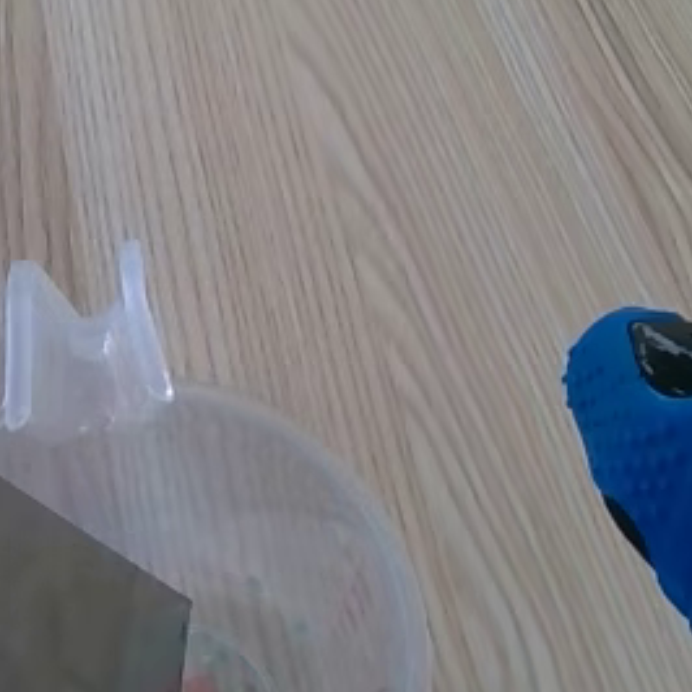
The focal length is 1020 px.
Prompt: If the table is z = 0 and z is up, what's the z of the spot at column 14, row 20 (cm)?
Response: 0.0 centimetres.

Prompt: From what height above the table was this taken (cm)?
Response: 25.0 centimetres.

